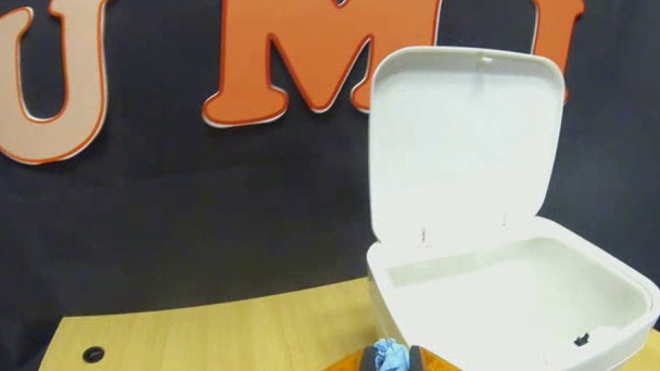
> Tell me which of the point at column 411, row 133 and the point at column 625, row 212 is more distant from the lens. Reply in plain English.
Ranking the point at column 411, row 133 and the point at column 625, row 212 by depth, the farther comes out as the point at column 625, row 212.
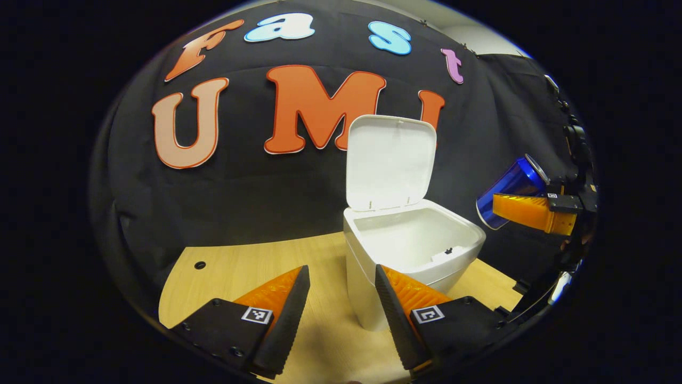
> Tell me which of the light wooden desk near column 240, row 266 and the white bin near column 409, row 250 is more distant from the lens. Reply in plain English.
Ranking the light wooden desk near column 240, row 266 and the white bin near column 409, row 250 by depth, the farther comes out as the light wooden desk.
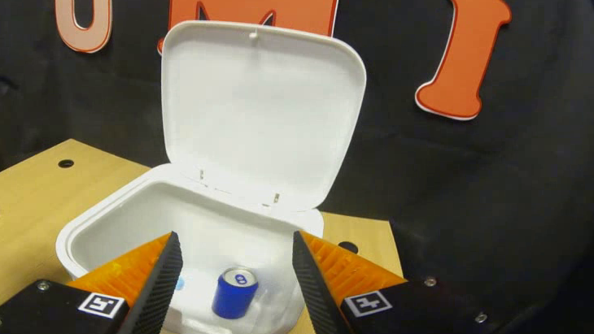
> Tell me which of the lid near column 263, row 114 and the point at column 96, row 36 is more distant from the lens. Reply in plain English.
Ranking the lid near column 263, row 114 and the point at column 96, row 36 by depth, the farther comes out as the point at column 96, row 36.
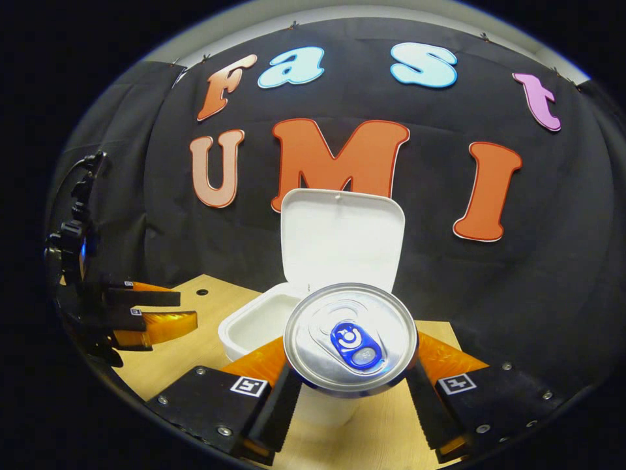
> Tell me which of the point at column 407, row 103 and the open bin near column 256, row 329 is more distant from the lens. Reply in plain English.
Ranking the point at column 407, row 103 and the open bin near column 256, row 329 by depth, the farther comes out as the point at column 407, row 103.
